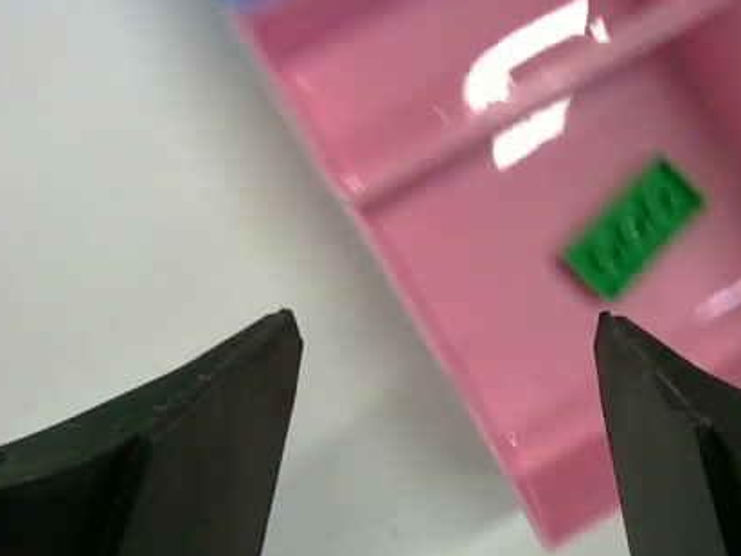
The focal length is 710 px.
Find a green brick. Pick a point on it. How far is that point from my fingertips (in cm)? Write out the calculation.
Where the fingertips would meet: at (444, 332), depth ≈ 14.9 cm
Green brick: at (632, 229), depth ≈ 31.3 cm
Ahead = object depth - fingertip depth = 31.3 - 14.9 = 16.4 cm
Right of the fingertips ≈ 7.6 cm
Down from the fingertips ≈ -2.5 cm
Total distance = √(ahead² + right² + down²) = √(16.4² + 7.6² + (-2.5)²) = 18.2 cm
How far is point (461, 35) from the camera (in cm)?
31.4
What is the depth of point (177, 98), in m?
0.312
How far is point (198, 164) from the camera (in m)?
0.314
